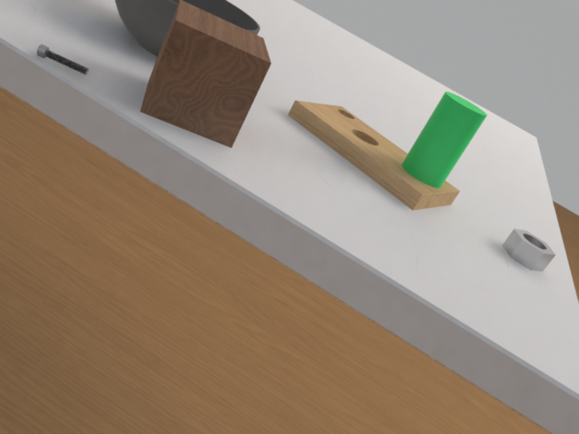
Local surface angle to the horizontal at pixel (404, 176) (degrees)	2°
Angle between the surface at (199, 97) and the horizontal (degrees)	90°
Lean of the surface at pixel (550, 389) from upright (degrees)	0°
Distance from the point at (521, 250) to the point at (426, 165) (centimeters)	10 cm
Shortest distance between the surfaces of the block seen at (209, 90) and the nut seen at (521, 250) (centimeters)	24 cm
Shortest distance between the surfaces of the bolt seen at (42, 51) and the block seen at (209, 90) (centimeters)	4 cm
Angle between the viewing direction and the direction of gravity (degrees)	66°
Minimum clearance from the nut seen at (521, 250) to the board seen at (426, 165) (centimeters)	6 cm
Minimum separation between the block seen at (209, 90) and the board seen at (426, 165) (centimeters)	8 cm
